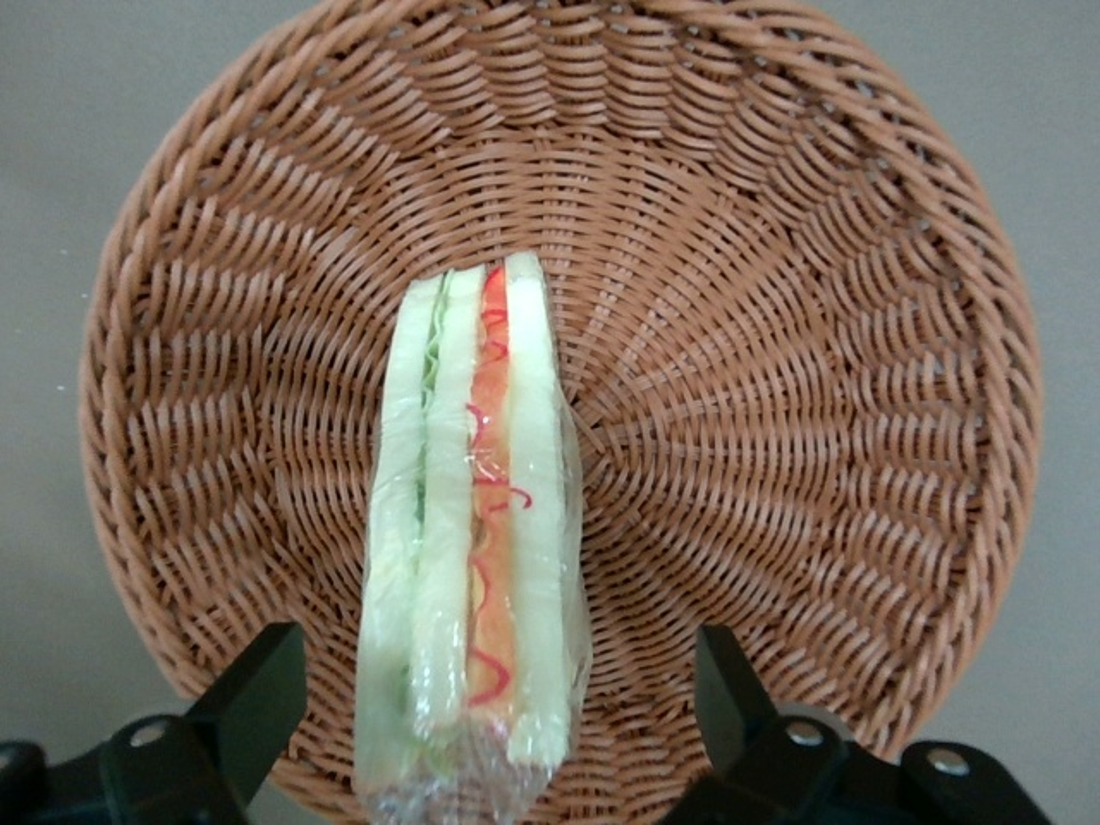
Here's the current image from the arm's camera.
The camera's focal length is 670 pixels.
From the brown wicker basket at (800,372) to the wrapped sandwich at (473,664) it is 15.6 centimetres.
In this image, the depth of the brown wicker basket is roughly 23.8 centimetres.
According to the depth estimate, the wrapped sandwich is 14.9 centimetres from the camera.
